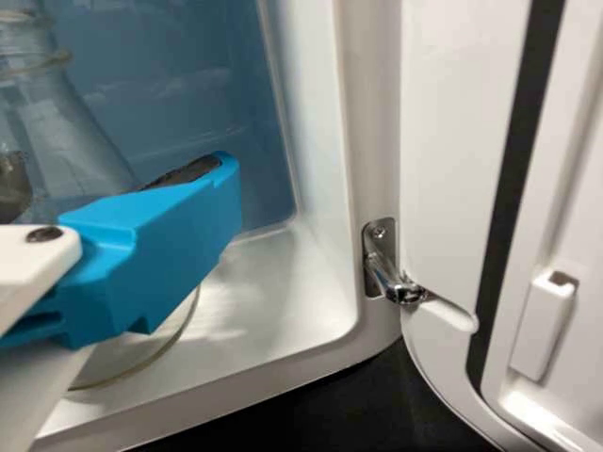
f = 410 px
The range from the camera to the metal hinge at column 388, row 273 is 0.141 metres.
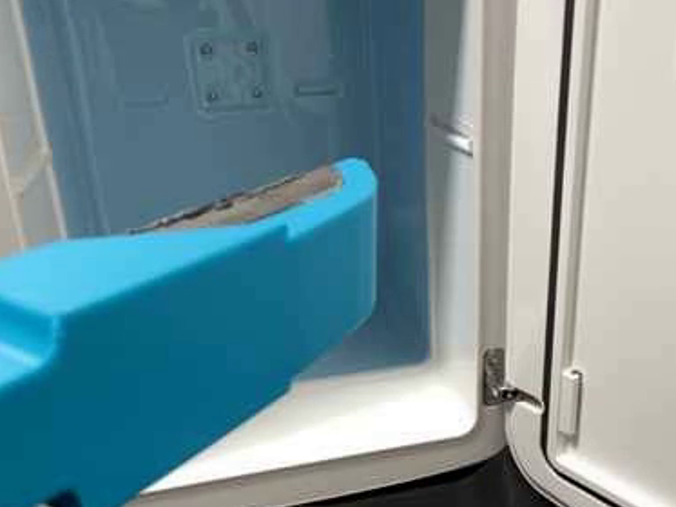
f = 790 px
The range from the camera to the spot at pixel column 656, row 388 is 0.340 metres.
